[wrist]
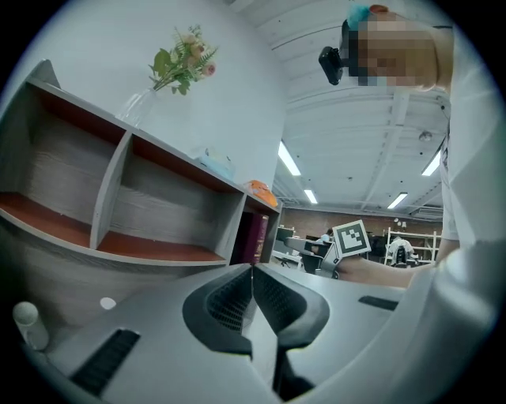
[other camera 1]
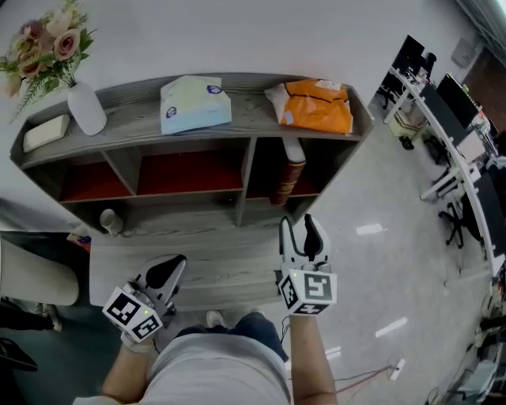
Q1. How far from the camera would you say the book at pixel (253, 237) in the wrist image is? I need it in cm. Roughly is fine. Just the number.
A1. 39

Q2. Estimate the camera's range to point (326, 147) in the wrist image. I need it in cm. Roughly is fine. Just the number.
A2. 208

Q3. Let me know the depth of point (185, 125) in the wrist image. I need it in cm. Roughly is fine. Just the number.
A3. 32

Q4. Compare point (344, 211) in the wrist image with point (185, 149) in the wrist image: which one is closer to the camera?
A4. point (185, 149) in the wrist image

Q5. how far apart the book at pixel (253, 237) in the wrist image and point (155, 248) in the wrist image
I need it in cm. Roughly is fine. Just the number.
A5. 28

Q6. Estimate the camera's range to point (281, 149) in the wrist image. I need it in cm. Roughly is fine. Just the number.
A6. 190

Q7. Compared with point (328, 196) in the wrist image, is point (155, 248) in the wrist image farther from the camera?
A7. No.

